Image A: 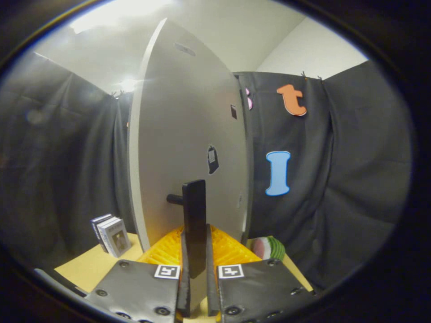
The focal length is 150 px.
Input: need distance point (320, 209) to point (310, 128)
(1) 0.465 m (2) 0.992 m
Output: 1
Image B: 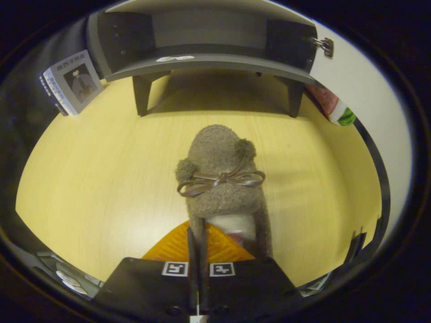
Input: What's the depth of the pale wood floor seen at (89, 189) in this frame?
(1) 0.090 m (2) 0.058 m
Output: 1
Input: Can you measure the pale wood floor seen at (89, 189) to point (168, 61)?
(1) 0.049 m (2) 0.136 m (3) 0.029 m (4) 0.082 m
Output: 2
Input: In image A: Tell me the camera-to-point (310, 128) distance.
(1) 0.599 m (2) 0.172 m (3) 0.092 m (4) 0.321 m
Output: 1
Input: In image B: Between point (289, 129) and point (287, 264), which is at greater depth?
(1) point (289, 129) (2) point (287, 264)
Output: 1
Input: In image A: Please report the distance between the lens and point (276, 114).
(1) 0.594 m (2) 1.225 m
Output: 1
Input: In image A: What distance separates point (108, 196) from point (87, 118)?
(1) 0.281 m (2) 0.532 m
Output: 2
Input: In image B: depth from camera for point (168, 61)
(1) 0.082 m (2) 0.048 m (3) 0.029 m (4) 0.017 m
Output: 1
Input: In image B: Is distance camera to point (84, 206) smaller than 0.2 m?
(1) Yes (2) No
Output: 1
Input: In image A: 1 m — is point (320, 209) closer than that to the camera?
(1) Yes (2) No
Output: 1
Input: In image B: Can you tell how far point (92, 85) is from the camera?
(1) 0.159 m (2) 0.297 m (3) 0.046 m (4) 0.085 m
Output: 1
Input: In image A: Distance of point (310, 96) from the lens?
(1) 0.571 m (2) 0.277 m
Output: 1
